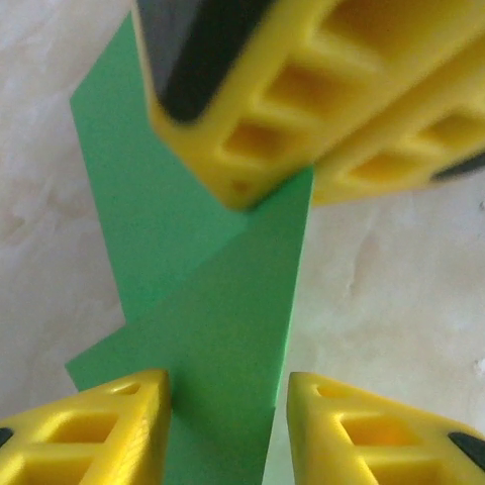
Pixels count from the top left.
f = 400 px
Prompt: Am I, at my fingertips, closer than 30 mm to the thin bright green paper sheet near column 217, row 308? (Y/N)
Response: Y

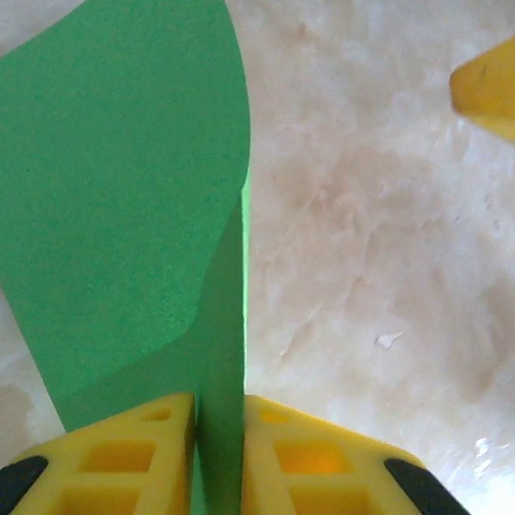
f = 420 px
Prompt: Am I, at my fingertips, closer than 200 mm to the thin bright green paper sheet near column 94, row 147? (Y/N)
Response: Y

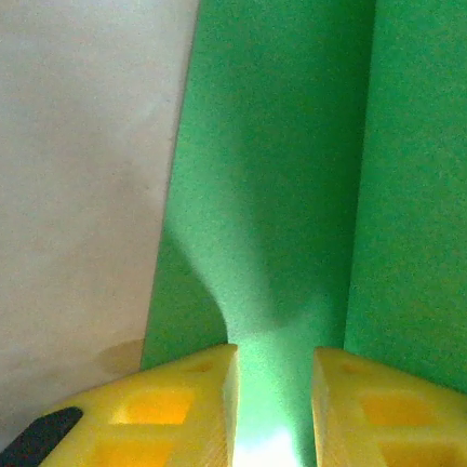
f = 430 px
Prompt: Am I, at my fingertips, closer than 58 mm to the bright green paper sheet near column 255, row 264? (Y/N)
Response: Y

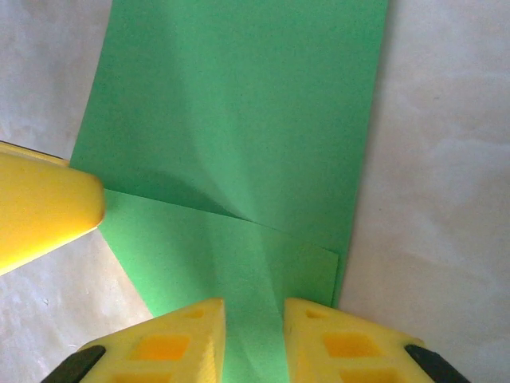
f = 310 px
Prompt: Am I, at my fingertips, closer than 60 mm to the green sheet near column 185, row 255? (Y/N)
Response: Y

